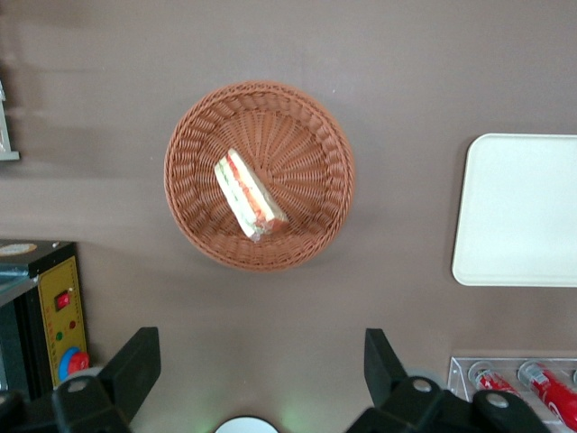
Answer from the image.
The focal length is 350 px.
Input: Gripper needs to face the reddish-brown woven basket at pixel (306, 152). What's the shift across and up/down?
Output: Right: 41 millimeters, up: 94 millimeters.
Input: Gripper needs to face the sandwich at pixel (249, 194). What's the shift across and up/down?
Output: Left: 46 millimeters, up: 33 millimeters.
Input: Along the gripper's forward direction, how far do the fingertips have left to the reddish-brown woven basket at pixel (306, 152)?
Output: 428 millimeters.
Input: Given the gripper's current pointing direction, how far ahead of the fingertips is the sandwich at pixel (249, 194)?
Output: 351 millimeters.
